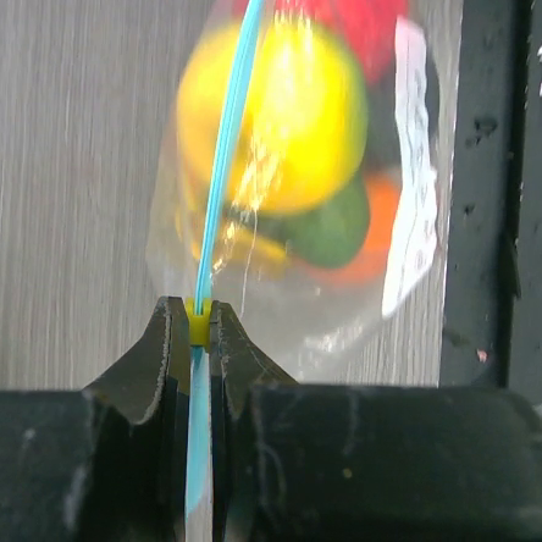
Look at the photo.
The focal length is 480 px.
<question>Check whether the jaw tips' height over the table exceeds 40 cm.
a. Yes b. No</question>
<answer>b.</answer>
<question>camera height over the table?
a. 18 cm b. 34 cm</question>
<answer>b.</answer>
